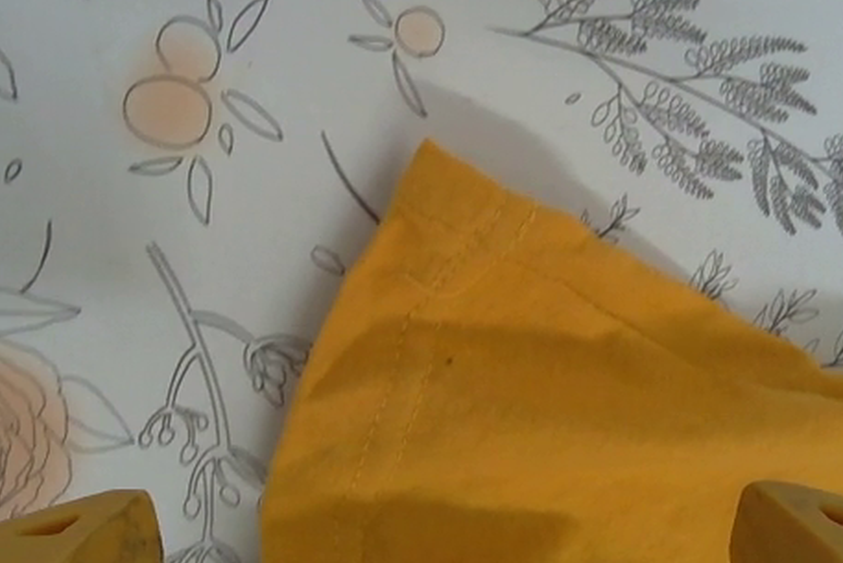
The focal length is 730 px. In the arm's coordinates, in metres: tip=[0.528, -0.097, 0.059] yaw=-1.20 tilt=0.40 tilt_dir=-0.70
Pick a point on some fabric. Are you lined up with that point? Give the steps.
Fabric: at (532, 427)
Spot straight below the gripper: (363, 390)
Offset right in the picture ≈ 0.034 m
Offset up in the picture ≈ -0.013 m
Picture right, in the arm's axes = (cos(yaw), sin(yaw)) = (cos(-1.20), sin(-1.20)) = (0.362, -0.932)
Picture up, in the arm's axes = (-sin(yaw), cos(yaw)) = (0.932, 0.362)
Move = offset right * picture right + offset up * picture up = 0.034 * (0.362, -0.932) + (-0.013) * (0.932, 0.362) = (0.000, -0.036) m
Goal = tip + move = (0.528, -0.097) + (0.000, -0.036) = (0.528, -0.133) m
Distance to move = sqrt(0.000^2 + (-0.036)^2) = 0.036 m
Lined up (within 0.02 m)? 0.036 >= 0.02, so no
